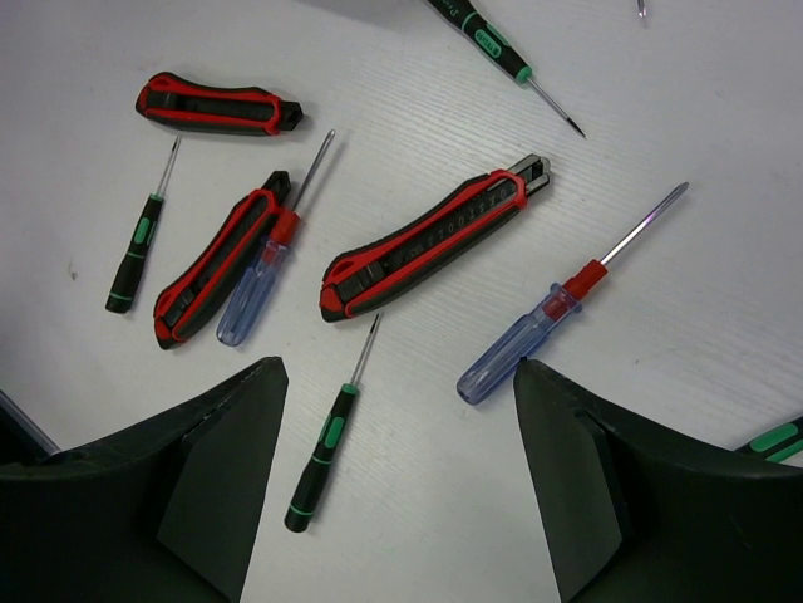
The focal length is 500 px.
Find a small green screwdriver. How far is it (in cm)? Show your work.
Pixel: (136, 245)
Edges: (116, 312), (177, 137)
Size in pixels = √((177 - 116)² + (312 - 137)²) = 185 px
Real size ≈ 14.5 cm
Depth = focal length × real size / size in pixels = 500 × 14.5 / 185 = 39.2 cm
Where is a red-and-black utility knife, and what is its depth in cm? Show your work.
Pixel: (433, 239)
Edges: (319, 305), (548, 171)
Size in pixels = √((548 - 319)² + (305 - 171)²) = 265 px
Real size ≈ 15.6 cm
Depth = focal length × real size / size in pixels = 500 × 15.6 / 265 = 29.4 cm
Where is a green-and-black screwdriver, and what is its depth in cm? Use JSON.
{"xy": [329, 446], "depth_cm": 30.7}
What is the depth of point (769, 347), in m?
0.230
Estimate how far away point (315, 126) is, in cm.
33.7
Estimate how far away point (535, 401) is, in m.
0.125
